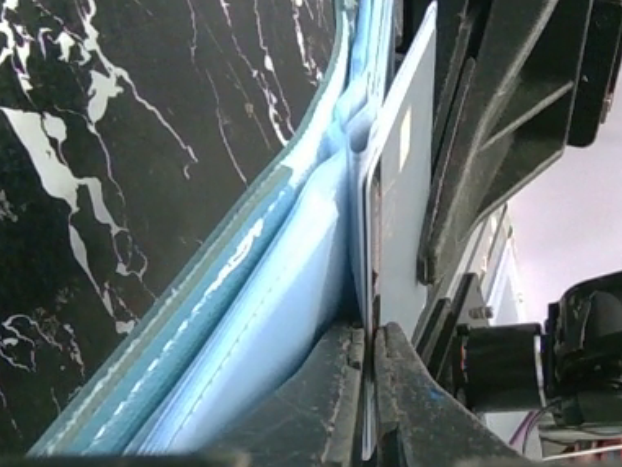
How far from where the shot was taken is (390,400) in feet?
0.313

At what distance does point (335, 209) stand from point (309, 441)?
5.3 cm

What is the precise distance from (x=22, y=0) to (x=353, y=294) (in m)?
0.124

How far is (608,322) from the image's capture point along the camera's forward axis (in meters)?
0.433

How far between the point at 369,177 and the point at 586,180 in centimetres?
64.4

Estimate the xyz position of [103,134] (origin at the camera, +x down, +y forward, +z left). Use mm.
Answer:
(-29, 215, 60)

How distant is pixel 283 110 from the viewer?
32.2 cm

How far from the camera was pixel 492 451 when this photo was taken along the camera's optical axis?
0.079 metres

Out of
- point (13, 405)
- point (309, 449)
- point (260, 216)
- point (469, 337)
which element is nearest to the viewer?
point (309, 449)

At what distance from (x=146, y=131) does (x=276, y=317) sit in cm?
13.8

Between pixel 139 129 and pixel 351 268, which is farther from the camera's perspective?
pixel 139 129

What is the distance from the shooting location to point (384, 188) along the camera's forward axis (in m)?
0.135

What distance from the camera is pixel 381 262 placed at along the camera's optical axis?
139mm

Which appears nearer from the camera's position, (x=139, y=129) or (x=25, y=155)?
(x=25, y=155)

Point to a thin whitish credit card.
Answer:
[402,160]

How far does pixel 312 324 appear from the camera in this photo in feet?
0.412

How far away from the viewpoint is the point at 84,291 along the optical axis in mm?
199

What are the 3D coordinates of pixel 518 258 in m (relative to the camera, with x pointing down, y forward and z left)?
(0.028, 0.776, -0.234)
